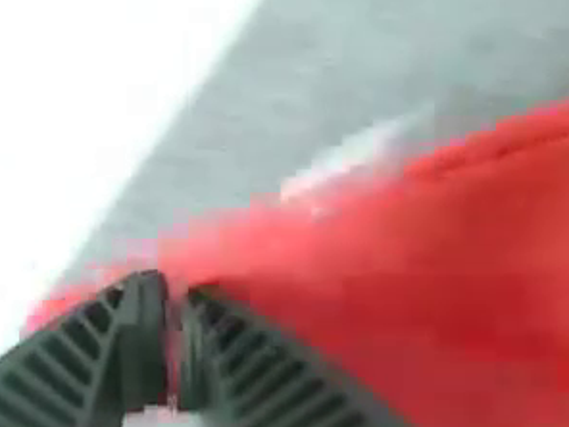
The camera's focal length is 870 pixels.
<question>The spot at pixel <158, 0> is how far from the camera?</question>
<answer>47.0 centimetres</answer>
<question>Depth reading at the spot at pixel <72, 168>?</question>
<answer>47.5 centimetres</answer>
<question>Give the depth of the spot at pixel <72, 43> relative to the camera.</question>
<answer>44.3 centimetres</answer>
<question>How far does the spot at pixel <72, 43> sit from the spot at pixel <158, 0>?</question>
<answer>5.7 centimetres</answer>
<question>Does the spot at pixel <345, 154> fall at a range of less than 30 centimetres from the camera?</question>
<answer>no</answer>
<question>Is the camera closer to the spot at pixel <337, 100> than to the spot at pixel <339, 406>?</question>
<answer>no</answer>
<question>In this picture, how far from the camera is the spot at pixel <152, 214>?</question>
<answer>49.0 centimetres</answer>
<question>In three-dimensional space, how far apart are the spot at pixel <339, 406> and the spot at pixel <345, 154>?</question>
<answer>35.4 centimetres</answer>
